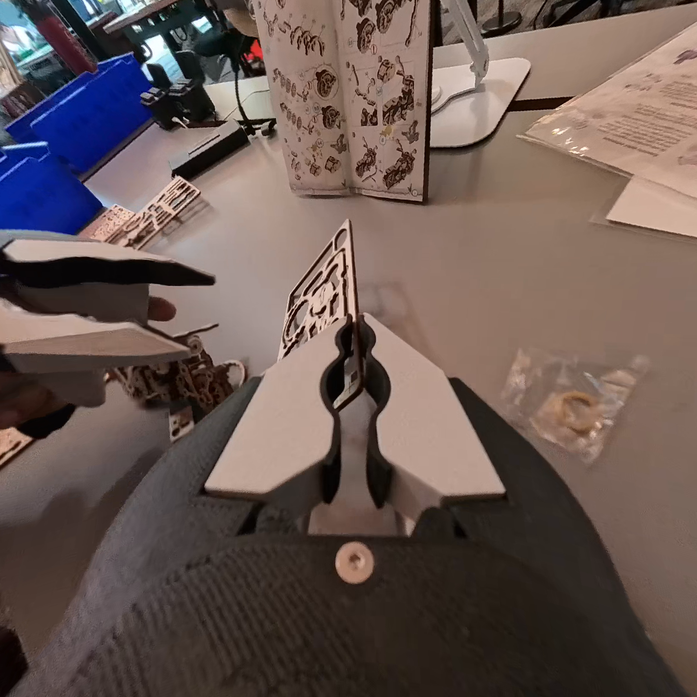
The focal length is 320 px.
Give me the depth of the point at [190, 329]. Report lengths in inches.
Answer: It's roughly 12.5 in from the lens.
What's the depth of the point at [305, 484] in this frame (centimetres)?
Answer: Maybe 6.8 cm.
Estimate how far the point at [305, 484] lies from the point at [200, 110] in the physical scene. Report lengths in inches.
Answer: About 31.1 in, straight-line.
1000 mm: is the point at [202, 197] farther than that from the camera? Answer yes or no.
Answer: no
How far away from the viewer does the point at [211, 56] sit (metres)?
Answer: 2.390 m, roughly.
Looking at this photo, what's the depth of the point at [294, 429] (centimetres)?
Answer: Approximately 7.8 cm.
